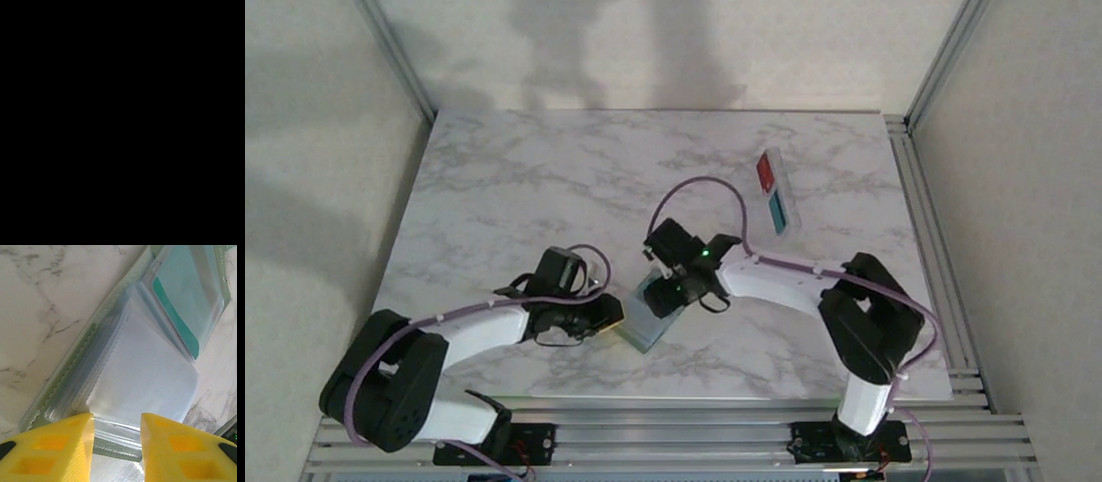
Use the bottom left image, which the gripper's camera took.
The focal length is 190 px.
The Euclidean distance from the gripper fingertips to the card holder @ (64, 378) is 3 centimetres.
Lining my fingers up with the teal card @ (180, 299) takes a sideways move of 4 centimetres to the right.
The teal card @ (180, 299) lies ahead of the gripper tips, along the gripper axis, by 5 centimetres.
